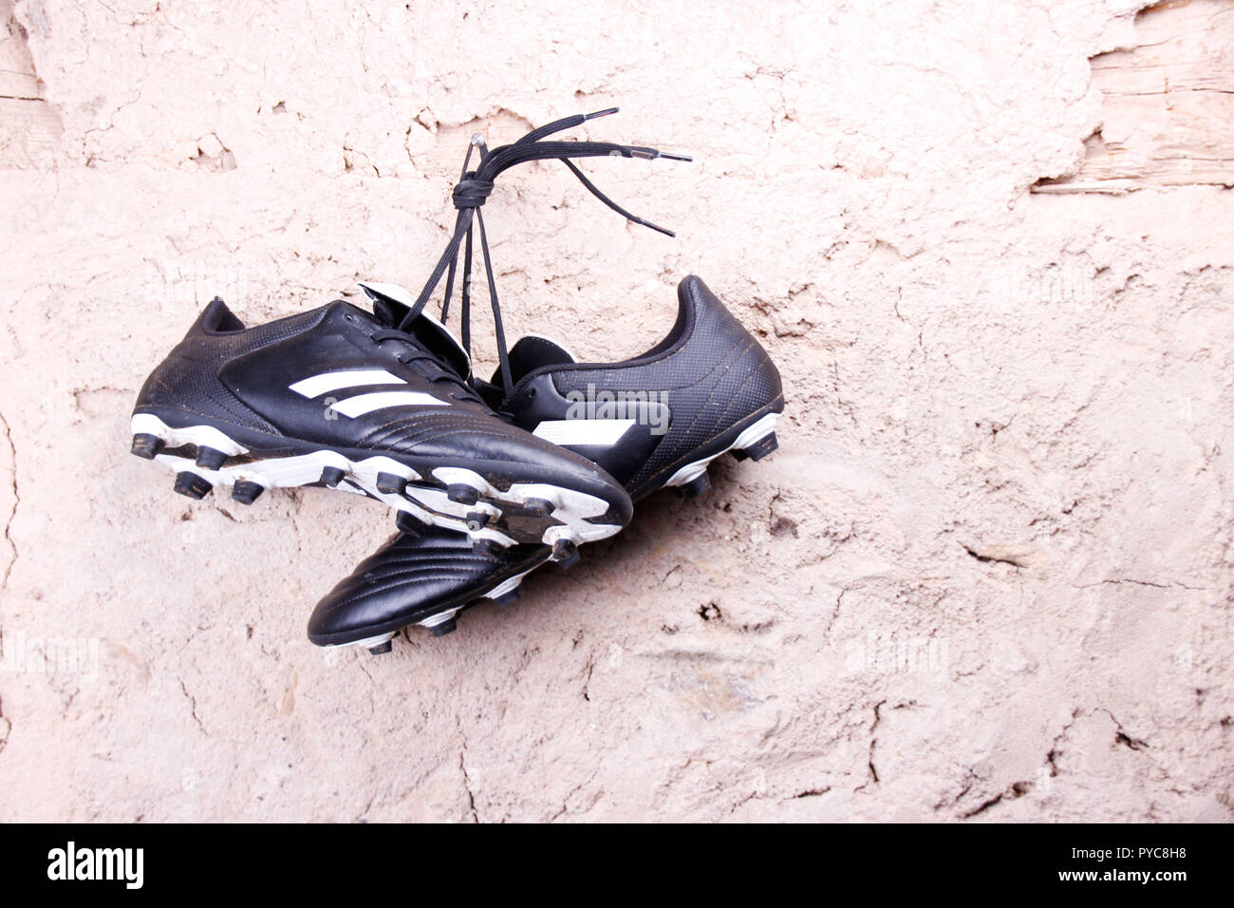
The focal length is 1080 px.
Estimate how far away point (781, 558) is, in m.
0.694
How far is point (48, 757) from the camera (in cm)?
67.7
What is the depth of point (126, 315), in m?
0.748
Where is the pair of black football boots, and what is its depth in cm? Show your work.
Position in the image: (458, 422)
Edge pixels: (132, 451), (778, 391)
Size in pixels = √((778 - 132)² + (451 - 391)²) = 649 px
Physical size ≈ 37.5 cm
Distance from the camera = focal length × physical size / size in pixels = 1080 × 37.5 / 649 = 62.4 cm
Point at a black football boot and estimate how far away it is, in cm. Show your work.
Position in the image: (362, 425)
Edge pixels: (155, 369), (628, 500)
Size in pixels = √((628 - 155)² + (500 - 369)²) = 491 px
Physical size ≈ 27.0 cm
Distance from the camera = focal length × physical size / size in pixels = 1080 × 27.0 / 491 = 59.4 cm
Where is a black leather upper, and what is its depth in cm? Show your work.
Position in the image: (346, 342)
Edge pixels: (173, 349), (621, 491)
Size in pixels = √((621 - 173)² + (491 - 349)²) = 470 px
Physical size ≈ 25.9 cm
Distance from the camera = focal length × physical size / size in pixels = 1080 × 25.9 / 470 = 59.5 cm
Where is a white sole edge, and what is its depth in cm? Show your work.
Position in the image: (366, 483)
Edge pixels: (134, 431), (618, 528)
Size in pixels = √((618 - 134)² + (528 - 431)²) = 494 px
Physical size ≈ 26.9 cm
Distance from the camera = focal length × physical size / size in pixels = 1080 × 26.9 / 494 = 58.8 cm
